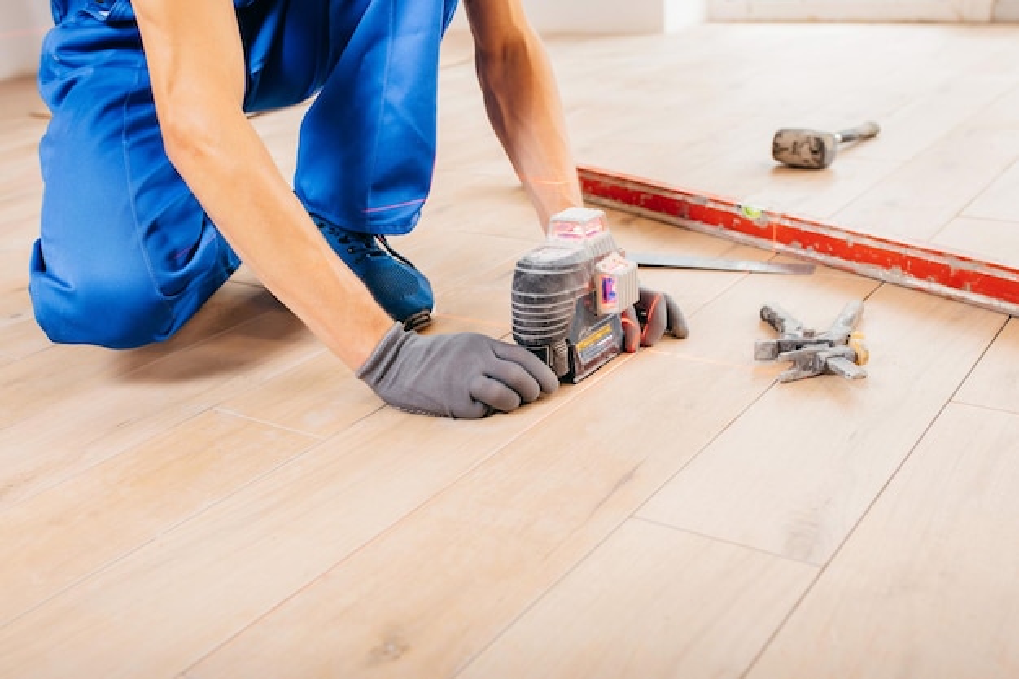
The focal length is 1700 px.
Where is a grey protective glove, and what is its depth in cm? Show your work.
Pixel: (454, 373)
Edges: (360, 368), (557, 381)
Size in pixels = √((557 - 360)² + (381 - 368)²) = 197 px
True size ≈ 20.1 cm
Distance from the camera = focal length × true size / size in pixels = 1700 × 20.1 / 197 = 173.5 cm
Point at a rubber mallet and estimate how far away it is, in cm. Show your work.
Pixel: (814, 145)
Edges: (772, 153), (879, 131)
Size in pixels = √((879 - 772)² + (153 - 131)²) = 109 px
True size ≈ 16.4 cm
Distance from the camera = focal length × true size / size in pixels = 1700 × 16.4 / 109 = 255.8 cm
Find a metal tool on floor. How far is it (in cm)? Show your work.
Pixel: (718, 264)
Edges: (627, 258), (813, 269)
Size in pixels = √((813 - 627)² + (269 - 258)²) = 186 px
True size ≈ 23.7 cm
Distance from the camera = focal length × true size / size in pixels = 1700 × 23.7 / 186 = 216.6 cm
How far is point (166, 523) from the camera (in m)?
1.598
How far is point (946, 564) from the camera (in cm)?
145.7
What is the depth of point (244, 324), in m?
2.075
